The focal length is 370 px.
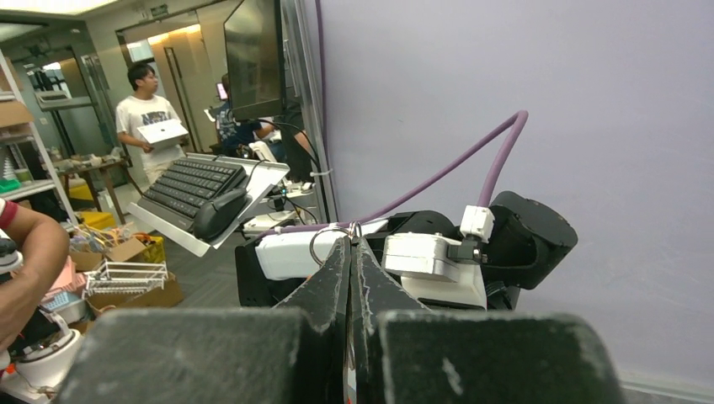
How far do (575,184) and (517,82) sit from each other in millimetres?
186

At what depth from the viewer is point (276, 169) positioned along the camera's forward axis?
0.609 metres

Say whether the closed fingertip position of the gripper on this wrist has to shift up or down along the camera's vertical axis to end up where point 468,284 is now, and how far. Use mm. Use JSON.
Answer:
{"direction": "down", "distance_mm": 36}

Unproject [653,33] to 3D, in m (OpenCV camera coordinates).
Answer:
(0.388, -0.221, 0.470)

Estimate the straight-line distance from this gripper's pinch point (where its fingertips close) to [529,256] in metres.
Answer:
0.184

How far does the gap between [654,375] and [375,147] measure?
0.614 metres

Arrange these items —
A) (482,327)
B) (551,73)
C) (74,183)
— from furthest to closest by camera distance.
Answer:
1. (74,183)
2. (551,73)
3. (482,327)

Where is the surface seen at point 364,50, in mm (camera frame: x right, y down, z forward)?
(16, -267, 633)

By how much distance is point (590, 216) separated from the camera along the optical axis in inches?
22.76

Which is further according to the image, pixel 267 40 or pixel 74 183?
pixel 74 183

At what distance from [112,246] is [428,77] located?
2.867 metres

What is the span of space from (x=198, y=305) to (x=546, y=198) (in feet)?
7.888

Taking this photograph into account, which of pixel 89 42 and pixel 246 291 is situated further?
pixel 89 42

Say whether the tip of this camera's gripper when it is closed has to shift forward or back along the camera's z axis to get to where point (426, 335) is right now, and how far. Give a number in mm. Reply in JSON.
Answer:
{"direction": "back", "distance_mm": 117}

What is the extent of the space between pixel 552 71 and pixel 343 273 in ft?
1.835

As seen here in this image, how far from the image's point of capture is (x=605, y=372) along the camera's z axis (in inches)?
1.18

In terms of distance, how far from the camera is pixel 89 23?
182.15 inches

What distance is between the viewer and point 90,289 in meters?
2.332

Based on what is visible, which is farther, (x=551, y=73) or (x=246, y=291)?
(x=551, y=73)

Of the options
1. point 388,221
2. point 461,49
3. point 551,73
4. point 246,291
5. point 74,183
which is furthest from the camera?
point 74,183

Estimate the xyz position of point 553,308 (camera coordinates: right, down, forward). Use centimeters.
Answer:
(36.1, 19.2, 65.8)

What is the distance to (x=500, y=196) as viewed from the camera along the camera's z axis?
0.966ft

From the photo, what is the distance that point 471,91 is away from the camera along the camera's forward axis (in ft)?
1.918

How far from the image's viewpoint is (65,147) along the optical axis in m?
4.458

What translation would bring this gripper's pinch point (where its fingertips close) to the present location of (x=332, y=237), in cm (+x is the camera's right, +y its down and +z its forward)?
(-2.3, 2.0, 24.1)

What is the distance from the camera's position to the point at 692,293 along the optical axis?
1.834 feet

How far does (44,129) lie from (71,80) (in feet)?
2.287
